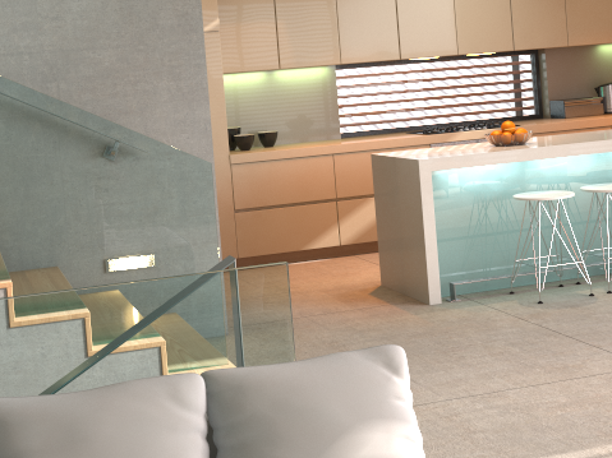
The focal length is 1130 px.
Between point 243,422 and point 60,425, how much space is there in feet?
1.26

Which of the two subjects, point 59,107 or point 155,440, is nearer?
point 155,440

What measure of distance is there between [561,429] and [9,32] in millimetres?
3565

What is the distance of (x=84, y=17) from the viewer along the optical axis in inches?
246

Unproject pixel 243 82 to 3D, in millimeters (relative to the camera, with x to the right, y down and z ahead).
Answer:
(-519, -1217, 9297)

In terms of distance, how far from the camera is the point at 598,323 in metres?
6.33

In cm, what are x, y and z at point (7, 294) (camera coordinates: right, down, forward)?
(-129, 28, 490)

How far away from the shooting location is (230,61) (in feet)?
29.0

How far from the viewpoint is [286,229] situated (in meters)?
8.90

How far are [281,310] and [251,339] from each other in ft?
0.38

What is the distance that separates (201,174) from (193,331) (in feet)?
7.21

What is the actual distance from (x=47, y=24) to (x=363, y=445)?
4331mm

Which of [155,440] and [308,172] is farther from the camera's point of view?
[308,172]

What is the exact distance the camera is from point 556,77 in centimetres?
1019

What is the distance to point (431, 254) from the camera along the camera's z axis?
706cm

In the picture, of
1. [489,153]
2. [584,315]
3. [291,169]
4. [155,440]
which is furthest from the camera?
[291,169]

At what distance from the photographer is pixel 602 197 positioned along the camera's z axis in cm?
759

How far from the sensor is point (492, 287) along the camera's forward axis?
291 inches

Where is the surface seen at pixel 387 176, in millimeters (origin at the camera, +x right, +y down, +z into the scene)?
(538, -348, 7485)

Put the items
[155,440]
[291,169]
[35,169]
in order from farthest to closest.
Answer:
[291,169]
[35,169]
[155,440]

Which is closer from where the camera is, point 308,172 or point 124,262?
point 124,262

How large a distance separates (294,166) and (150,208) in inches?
150

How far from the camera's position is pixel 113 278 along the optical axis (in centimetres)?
513
